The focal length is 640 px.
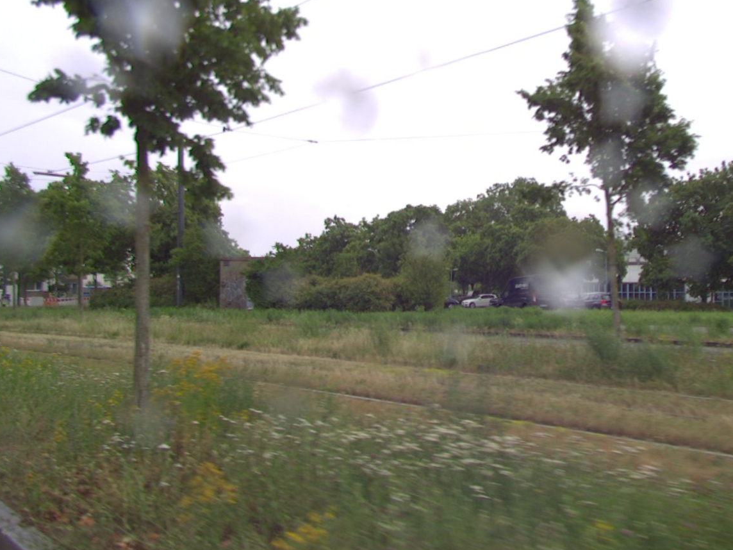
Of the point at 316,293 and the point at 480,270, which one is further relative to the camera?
the point at 480,270

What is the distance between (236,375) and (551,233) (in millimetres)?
48596

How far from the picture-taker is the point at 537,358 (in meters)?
12.6

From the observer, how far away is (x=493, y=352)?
13.1 meters

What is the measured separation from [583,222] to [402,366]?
47.0 metres

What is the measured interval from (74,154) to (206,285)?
14.6 m

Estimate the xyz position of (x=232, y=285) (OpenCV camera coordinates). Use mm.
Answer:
(-8170, 631, 41304)

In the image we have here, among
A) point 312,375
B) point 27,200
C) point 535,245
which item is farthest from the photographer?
point 535,245

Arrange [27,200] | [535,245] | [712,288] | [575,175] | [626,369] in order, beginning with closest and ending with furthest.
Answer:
[626,369], [575,175], [27,200], [712,288], [535,245]

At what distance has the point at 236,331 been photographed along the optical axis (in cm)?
1922

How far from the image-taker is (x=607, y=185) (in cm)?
1216

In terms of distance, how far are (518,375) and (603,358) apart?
154 centimetres

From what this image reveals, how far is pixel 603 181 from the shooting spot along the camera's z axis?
1208 cm

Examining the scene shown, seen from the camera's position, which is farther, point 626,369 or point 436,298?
point 436,298

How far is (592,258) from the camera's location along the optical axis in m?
54.0

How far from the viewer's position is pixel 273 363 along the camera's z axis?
44.7 ft

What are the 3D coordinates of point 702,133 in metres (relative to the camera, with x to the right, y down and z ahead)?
(6.40, -2.63, 11.47)

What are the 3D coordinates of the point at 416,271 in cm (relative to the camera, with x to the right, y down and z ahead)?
(265, -18, 3284)

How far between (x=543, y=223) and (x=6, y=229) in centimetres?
4017

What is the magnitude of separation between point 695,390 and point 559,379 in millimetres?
2231

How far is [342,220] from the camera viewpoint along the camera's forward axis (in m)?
71.1

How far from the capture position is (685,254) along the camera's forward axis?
4042 centimetres

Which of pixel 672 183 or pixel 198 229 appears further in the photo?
pixel 198 229
